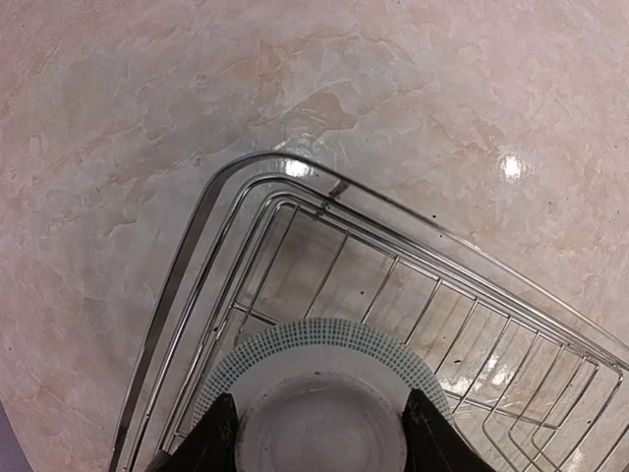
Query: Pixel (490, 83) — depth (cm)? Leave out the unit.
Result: 19.8
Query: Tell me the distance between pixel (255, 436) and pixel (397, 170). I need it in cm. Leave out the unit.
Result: 16.6
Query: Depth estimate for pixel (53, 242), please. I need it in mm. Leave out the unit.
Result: 204
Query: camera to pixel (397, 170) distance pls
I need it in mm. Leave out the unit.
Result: 205
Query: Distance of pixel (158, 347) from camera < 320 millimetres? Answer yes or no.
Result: Yes.
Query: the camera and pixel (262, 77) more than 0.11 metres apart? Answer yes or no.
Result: Yes.
